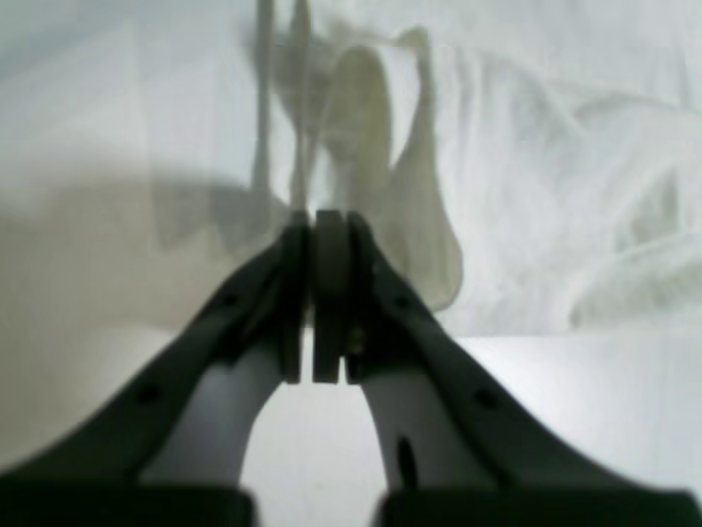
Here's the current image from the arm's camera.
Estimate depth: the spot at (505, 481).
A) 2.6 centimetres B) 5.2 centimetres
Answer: B
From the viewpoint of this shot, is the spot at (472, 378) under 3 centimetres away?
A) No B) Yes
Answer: A
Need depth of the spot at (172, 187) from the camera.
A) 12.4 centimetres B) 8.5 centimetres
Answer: A
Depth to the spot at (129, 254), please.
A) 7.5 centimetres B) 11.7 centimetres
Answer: B
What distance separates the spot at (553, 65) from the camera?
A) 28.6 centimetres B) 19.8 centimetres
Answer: B
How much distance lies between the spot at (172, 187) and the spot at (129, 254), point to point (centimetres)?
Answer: 2.5 centimetres
